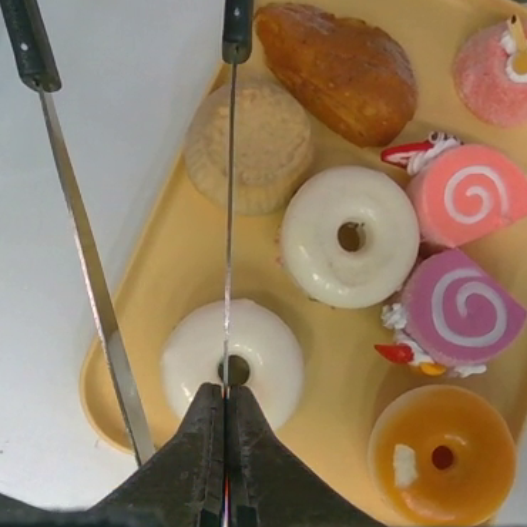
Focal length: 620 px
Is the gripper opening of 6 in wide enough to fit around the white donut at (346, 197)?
yep

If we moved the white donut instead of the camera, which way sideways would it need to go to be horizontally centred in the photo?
left

